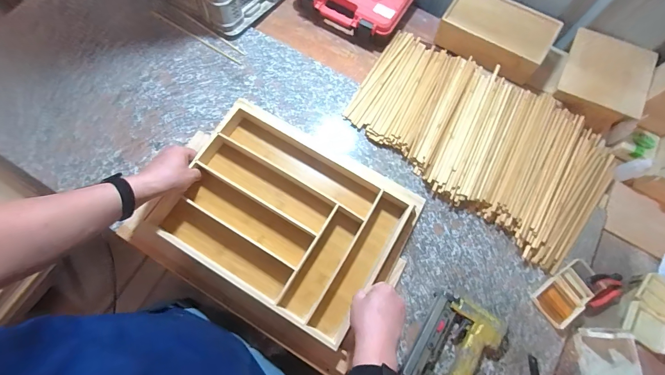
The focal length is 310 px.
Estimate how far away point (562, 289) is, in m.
0.622
